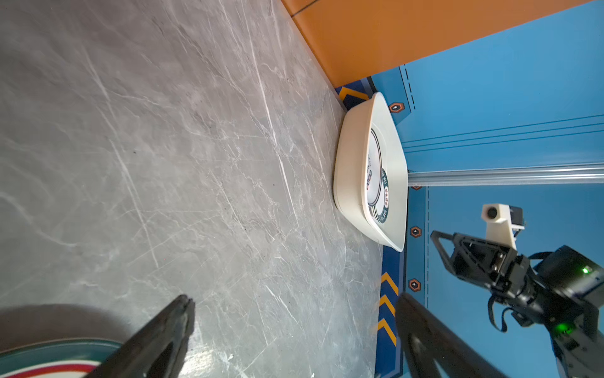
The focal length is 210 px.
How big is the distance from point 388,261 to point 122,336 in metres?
0.923

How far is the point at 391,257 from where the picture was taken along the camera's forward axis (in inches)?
35.57

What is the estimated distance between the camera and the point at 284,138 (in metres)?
0.372

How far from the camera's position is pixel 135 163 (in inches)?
7.76

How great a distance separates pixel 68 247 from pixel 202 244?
110 mm

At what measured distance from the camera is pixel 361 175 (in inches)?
17.34

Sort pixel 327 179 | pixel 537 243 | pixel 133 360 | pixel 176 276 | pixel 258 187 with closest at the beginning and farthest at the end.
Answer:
pixel 133 360
pixel 176 276
pixel 258 187
pixel 327 179
pixel 537 243

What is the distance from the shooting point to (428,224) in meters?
0.868

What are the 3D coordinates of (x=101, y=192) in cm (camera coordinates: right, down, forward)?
(-16.2, 0.6, 17.8)

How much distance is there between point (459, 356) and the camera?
0.064 metres

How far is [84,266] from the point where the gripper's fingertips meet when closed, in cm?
18.3

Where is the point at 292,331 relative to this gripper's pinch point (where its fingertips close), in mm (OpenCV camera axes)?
(-2, 191, 283)

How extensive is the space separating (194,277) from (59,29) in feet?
0.761

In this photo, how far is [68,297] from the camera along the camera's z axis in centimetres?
16.1

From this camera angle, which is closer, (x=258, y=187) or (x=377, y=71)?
(x=258, y=187)

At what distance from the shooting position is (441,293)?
781 mm

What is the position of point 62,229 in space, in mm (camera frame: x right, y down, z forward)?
(-175, 31, 160)

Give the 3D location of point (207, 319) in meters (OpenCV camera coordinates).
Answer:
(-0.102, 0.148, 0.250)

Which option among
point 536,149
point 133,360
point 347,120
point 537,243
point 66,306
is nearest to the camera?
point 133,360

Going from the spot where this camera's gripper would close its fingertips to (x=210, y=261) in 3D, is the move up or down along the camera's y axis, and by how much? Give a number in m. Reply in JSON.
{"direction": "down", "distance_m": 0.034}

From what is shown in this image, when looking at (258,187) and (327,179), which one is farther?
(327,179)

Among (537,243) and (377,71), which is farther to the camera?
(537,243)

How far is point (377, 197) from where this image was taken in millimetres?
612

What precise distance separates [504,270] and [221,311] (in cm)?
42.2

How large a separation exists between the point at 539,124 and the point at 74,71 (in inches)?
35.62

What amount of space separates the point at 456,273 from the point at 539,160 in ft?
2.036

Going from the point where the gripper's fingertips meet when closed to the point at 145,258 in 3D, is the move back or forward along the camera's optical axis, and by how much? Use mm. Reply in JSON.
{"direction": "forward", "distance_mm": 108}
